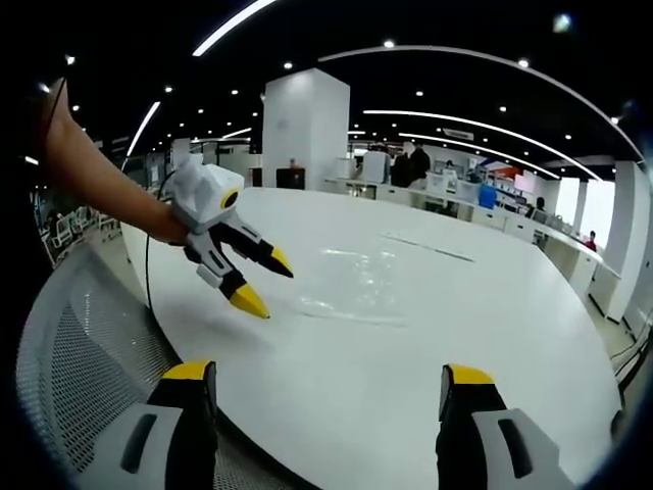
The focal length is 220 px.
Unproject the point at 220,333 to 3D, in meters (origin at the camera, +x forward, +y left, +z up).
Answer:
(0.246, 0.137, -0.093)

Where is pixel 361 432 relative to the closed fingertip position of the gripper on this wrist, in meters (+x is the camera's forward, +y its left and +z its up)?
(0.017, -0.019, -0.094)

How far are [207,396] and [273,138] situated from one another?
129.56 inches

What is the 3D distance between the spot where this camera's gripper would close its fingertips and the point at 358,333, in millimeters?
146

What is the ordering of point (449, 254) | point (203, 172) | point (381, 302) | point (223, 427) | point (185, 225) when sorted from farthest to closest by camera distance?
point (449, 254) > point (381, 302) > point (185, 225) > point (203, 172) > point (223, 427)

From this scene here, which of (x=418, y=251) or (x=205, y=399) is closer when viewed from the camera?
(x=205, y=399)

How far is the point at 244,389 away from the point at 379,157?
2709 mm

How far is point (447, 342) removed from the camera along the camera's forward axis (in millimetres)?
244

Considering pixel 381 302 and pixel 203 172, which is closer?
pixel 203 172

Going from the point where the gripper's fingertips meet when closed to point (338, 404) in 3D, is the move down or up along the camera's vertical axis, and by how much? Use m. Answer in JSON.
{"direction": "down", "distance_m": 0.080}

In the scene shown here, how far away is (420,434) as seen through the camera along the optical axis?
13.5cm

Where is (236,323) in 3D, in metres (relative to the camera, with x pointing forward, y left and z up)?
(0.266, 0.122, -0.083)

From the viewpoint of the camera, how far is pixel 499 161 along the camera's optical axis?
4.162 meters

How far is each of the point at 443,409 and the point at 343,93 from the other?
12.111 ft

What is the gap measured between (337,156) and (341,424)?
10.709 feet

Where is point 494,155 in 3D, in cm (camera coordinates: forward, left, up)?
(425.5, -484.1, 307.0)

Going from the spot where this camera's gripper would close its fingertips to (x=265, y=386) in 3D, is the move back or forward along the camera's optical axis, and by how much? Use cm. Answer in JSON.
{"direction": "forward", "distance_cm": 5.8}

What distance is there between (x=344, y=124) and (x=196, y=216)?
3.389 metres

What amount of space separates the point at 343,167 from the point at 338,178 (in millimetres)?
156

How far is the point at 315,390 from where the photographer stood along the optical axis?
0.186m

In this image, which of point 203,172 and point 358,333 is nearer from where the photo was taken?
point 203,172

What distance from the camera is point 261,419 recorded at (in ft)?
0.495

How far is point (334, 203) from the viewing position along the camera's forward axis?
1058mm

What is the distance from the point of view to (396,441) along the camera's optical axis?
5.21 inches

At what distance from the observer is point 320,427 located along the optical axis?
149mm

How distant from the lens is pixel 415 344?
24.5 cm

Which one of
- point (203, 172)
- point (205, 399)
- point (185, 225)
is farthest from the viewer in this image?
point (185, 225)
